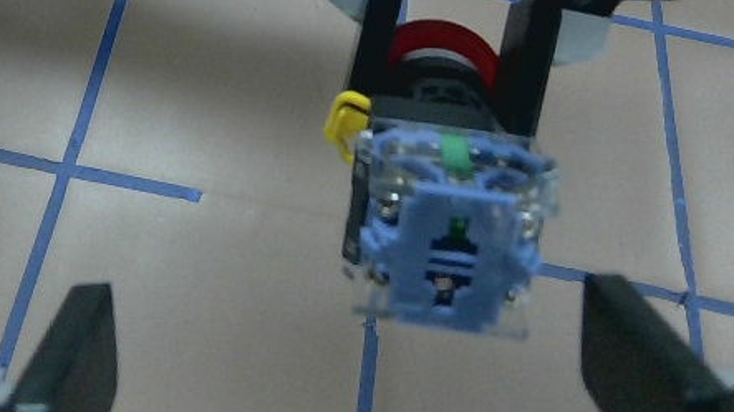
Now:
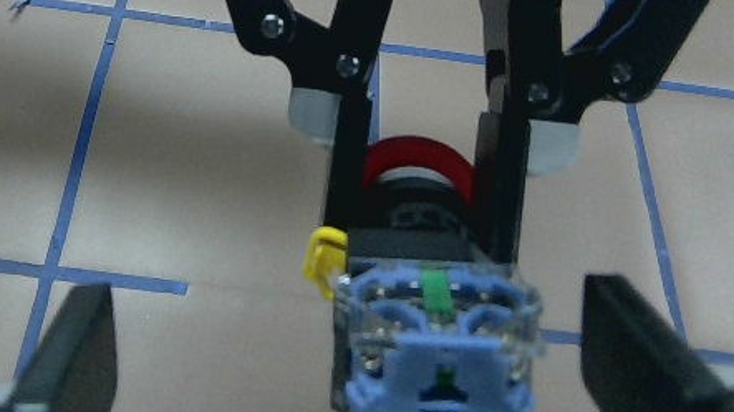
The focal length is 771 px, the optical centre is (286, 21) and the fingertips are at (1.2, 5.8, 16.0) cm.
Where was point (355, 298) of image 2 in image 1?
[376, 151]
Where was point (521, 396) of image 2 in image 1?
[529, 254]
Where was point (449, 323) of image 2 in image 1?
[467, 179]
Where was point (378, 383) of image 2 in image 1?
[393, 229]
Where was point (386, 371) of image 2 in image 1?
[402, 218]
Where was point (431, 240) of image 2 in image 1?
[453, 111]
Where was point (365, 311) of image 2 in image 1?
[385, 162]
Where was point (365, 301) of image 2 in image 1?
[385, 154]
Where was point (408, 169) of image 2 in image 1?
[434, 50]
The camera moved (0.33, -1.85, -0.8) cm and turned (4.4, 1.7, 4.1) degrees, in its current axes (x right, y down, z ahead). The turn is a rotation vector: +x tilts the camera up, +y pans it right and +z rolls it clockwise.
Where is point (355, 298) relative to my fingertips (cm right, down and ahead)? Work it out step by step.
In image 1: (376, 151)
Lens distortion: small
With the camera's turn undone = (376, 151) rotated by (-4.4, -1.7, -4.1) degrees = (365, 206)
Shift in y = 206 - 298 = -92 px
Pixels from centre = 206 - 21 = 185 px
Depth = (focal length × move down - pixels from centre × move ahead) / shift = (771 × (-1.85) - 185 × (-0.8)) / (-92) = (-1426.35 - (-148)) / (-92) = -1278.35 / (-92) = 13.9 cm
Right of the camera = (x - centre x) × depth / focal length = (355 - 286) × 13.9 / 771 = 1.2 cm
Down from the camera = (y - centre y) × depth / focal length = (298 - 21) × 13.9 / 771 = 5.0 cm
From the fingertips = (right, down, depth) - fingertips = (1.2, 5.0, 13.9) - (1.2, 5.8, 16.0) = (0.0, -0.8, -2.1) cm
Between the fingers? yes
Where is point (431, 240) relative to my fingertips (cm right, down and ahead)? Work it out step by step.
In image 1: (453, 111)
Lens distortion: small
With the camera's turn undone = (453, 111) rotated by (-4.4, -1.7, -4.1) degrees = (439, 159)
Shift in y = 159 - 240 = -81 px
Pixels from centre = 159 - 21 = 138 px
Depth = (focal length × move down - pixels from centre × move ahead) / shift = (771 × (-1.85) - 138 × (-0.8)) / (-81) = (-1426.35 - (-110.4)) / (-81) = -1315.95 / (-81) = 16.2 cm
Right of the camera = (x - centre x) × depth / focal length = (431 - 286) × 16.2 / 771 = 3.0 cm
Down from the camera = (y - centre y) × depth / focal length = (240 - 21) × 16.2 / 771 = 4.6 cm
From the fingertips = (right, down, depth) - fingertips = (3.0, 4.6, 16.2) - (1.2, 5.8, 16.0) = (1.8, -1.2, 0.2) cm
Between the fingers? maybe
